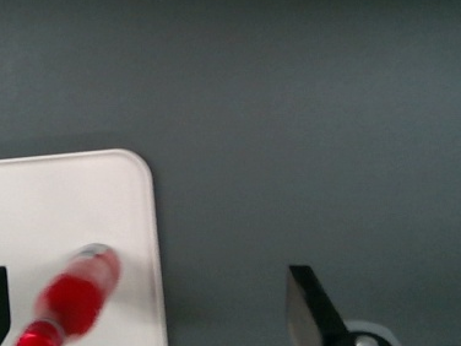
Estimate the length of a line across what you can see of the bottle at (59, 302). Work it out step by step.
Physical span ≈ 4.4 cm
Endpoints: (44, 289), (89, 328)
Apparent span = √((89 - 44)² + (328 - 289)²) = 60 px
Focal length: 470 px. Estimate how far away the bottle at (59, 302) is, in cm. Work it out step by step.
Distance = focal length × physical span / apparent span = 470 × 4.4 / 60 = 34.5 cm
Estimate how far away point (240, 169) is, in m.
0.458
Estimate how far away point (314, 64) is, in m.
0.458
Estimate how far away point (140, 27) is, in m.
0.463
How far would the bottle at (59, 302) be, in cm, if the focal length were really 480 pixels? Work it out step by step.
Distance = focal length × physical span / apparent span = 480 × 4.4 / 60 = 35.2 cm
